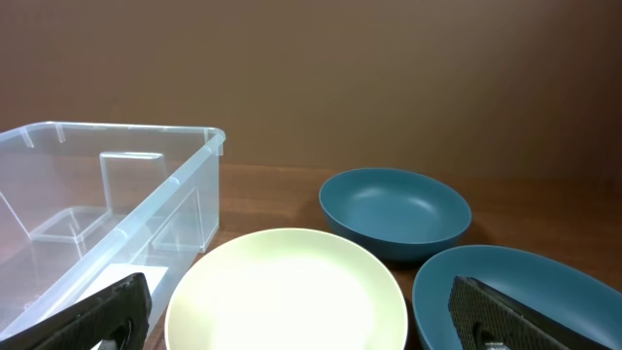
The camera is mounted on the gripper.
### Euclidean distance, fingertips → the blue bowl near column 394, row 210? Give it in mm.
Approx. 419 mm

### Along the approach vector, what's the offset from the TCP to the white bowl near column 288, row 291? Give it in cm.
Approx. 18.7 cm

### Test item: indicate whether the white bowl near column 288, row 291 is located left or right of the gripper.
Left

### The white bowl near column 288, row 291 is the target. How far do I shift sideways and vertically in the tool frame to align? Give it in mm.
Left: 23 mm / down: 188 mm

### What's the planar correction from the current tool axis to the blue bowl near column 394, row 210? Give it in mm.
Right: 131 mm / down: 185 mm

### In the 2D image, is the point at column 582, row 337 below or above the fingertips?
Below

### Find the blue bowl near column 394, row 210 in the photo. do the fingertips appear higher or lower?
Lower

